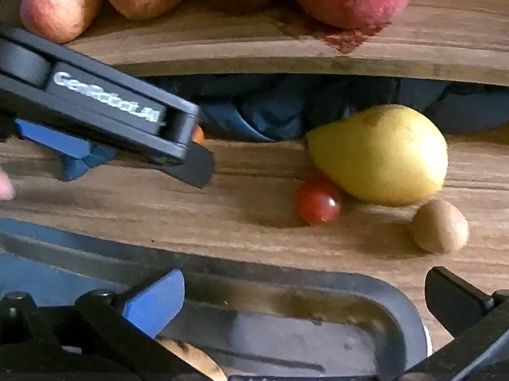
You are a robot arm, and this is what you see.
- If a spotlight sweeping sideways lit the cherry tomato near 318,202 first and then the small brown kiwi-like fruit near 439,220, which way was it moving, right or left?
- right
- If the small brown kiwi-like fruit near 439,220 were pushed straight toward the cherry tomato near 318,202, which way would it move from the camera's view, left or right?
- left
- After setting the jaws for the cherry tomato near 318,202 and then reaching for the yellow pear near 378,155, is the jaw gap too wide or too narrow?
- too narrow
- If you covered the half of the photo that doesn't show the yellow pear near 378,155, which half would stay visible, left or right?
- right
